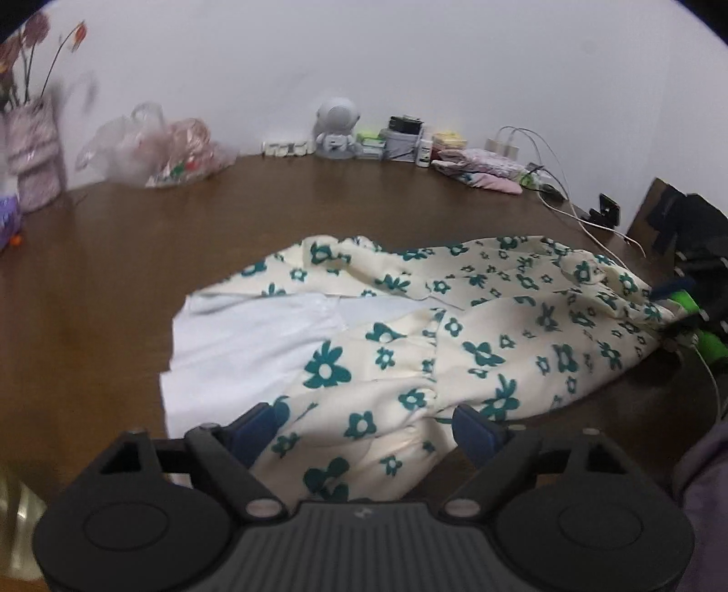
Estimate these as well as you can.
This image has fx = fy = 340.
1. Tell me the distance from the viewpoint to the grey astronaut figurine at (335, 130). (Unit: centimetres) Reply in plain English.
The distance from the camera to the grey astronaut figurine at (335, 130) is 62.4 cm.
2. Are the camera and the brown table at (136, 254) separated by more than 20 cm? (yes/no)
yes
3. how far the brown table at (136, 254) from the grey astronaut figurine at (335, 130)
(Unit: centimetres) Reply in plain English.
The Euclidean distance from the brown table at (136, 254) to the grey astronaut figurine at (335, 130) measures 48.9 cm.
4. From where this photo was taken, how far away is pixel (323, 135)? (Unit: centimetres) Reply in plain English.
The photo places pixel (323, 135) at a depth of 64.2 cm.
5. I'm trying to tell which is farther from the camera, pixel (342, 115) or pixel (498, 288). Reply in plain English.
Of pixel (342, 115) and pixel (498, 288), the more remote from the camera is pixel (342, 115).
